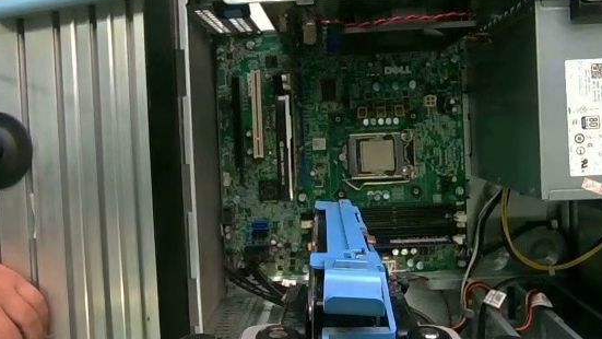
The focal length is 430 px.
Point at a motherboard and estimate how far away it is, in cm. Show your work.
Pixel: (322, 123)
Opposite edges: (220, 157), (463, 147)
Apparent span = sqrt((463 - 220)^2 + (157 - 147)^2) = 243 px
Actual span ≈ 24.2 cm
Distance = focal length * actual span / apparent span = 430 * 24.2 / 243 = 42.8 cm
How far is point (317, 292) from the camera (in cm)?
13.9
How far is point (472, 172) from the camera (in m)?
0.435
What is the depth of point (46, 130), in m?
0.459
